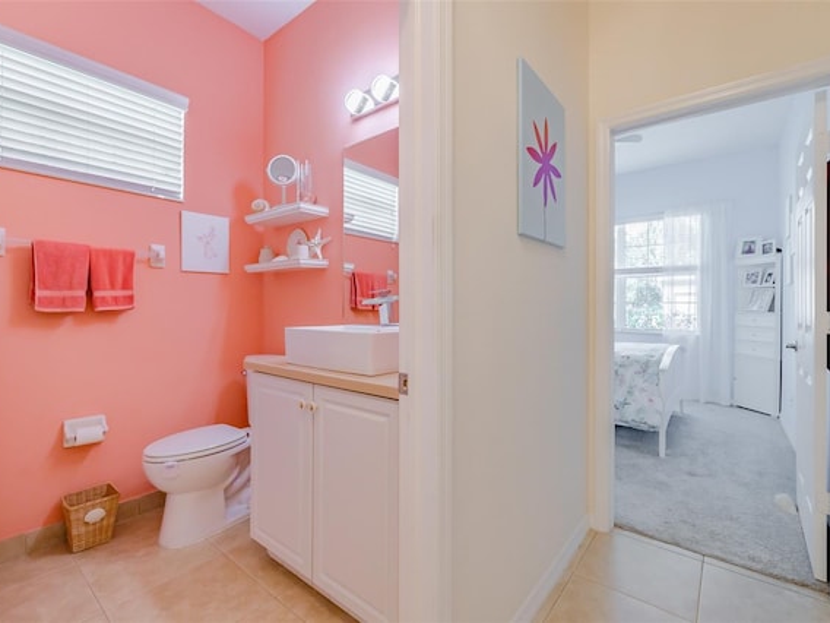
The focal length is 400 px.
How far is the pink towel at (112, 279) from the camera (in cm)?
201.8
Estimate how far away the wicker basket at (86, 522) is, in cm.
185.5
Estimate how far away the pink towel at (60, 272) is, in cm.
185.4
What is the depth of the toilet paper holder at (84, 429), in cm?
194.6
